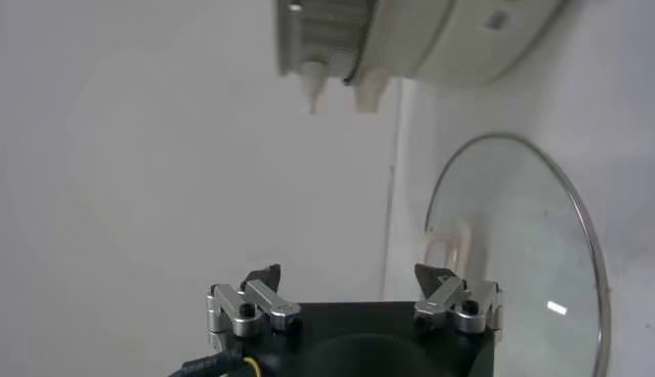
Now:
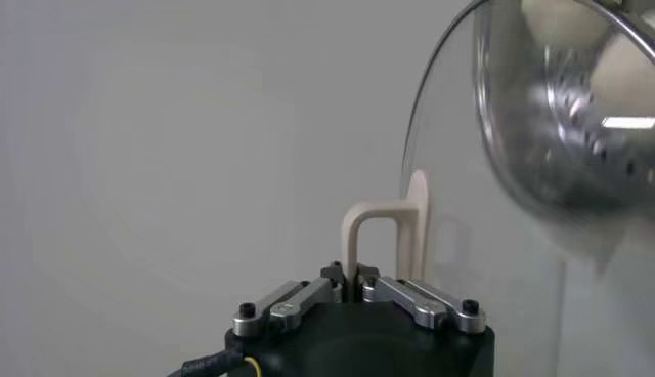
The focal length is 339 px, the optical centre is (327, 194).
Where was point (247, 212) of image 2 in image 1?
[107, 138]
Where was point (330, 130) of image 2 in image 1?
[194, 71]
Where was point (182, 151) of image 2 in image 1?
[45, 69]
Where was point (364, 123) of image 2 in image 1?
[226, 69]
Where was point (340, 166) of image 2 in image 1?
[201, 105]
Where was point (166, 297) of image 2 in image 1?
[5, 220]
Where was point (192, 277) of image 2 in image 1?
[40, 199]
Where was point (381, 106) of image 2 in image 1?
[241, 56]
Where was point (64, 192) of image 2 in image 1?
out of view
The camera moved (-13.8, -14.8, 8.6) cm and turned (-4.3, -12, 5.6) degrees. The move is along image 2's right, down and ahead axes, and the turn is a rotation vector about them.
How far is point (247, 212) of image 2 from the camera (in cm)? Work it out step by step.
Match in image 1: (107, 138)
Lens distortion: small
Corrected for the turn = (107, 138) rotated by (4.3, 12, -5.6) degrees = (190, 135)
Disparity in y = 135 − 212 = -77 px
Pixels from centre = 135 − 194 = -59 px
Depth = (focal length × move down − pixels from centre × move ahead) / disparity = (339 × (-14.8) − (-59) × 8.6) / (-77) = (-5017.2 − (-507.4)) / (-77) = -4509.8 / (-77) = 58.6 cm
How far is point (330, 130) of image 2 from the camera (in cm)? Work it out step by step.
Match in image 1: (194, 71)
Lens distortion: small
Corrected for the turn = (194, 71) rotated by (4.3, 12, -5.6) degrees = (256, 60)
Disparity in x = 256 − 330 = -74 px
Pixels from centre = 256 − 327 = -71 px
Depth = (focal length × move right − pixels from centre × move ahead) / disparity = (339 × (-13.8) − (-71) × 8.6) / (-74) = (-4678.2 − (-610.6)) / (-74) = -4067.6 / (-74) = 55.0 cm
